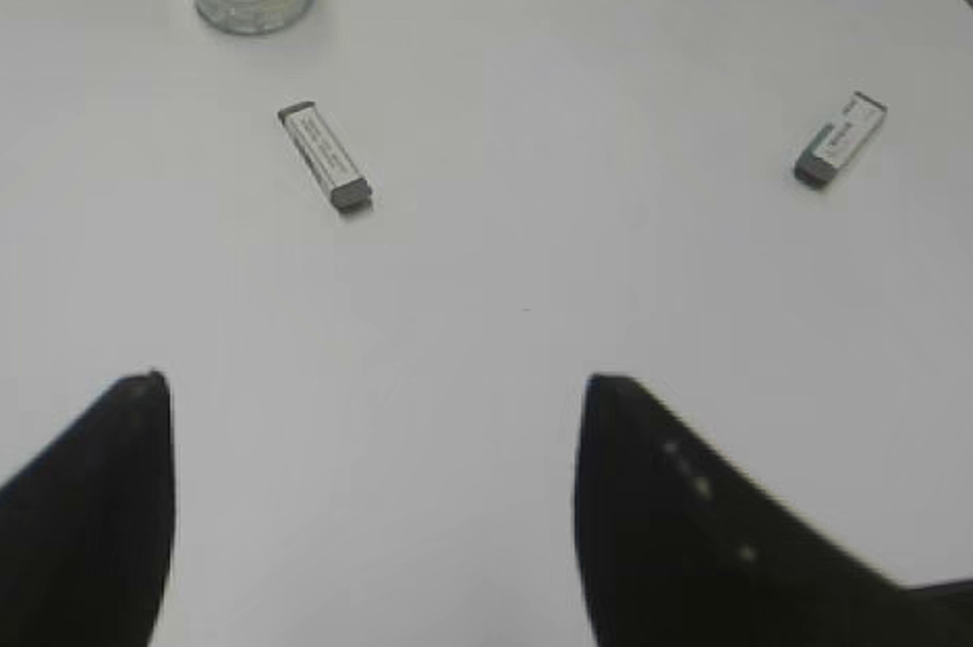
The eraser seen at column 845, row 133 is located 387mm from the end effector's fingertips.
